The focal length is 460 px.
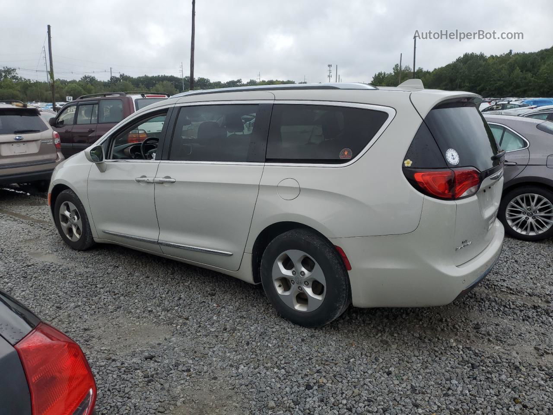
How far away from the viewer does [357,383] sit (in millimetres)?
2752

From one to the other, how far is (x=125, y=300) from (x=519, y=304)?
10.9 ft

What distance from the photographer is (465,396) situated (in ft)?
8.58

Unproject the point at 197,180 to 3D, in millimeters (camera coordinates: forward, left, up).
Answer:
(3682, 638, 218)

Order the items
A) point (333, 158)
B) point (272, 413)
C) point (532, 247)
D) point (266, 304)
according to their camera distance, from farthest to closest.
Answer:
point (532, 247) → point (266, 304) → point (333, 158) → point (272, 413)

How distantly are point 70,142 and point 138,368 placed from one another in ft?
30.1

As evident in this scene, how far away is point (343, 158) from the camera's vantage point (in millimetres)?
3020

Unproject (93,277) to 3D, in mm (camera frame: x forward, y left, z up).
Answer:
(4426, 1783, -682)

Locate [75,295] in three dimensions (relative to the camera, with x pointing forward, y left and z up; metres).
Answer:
(4.01, 1.77, -0.78)

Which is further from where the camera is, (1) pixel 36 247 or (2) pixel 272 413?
(1) pixel 36 247

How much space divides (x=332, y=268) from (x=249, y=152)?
1.10m

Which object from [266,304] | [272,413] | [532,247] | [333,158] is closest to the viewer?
[272,413]

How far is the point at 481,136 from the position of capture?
10.8 feet

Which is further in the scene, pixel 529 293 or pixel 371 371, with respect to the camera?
pixel 529 293

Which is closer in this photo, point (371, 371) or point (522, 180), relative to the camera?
point (371, 371)

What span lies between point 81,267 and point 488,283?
4.00 meters

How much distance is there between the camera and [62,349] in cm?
158

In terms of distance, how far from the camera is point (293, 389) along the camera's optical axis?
8.87 ft

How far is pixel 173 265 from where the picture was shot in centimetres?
473

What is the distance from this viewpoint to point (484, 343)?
3.17m

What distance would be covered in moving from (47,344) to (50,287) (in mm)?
2986

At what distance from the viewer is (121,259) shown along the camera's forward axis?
4.93 meters

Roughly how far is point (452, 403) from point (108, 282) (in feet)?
10.3
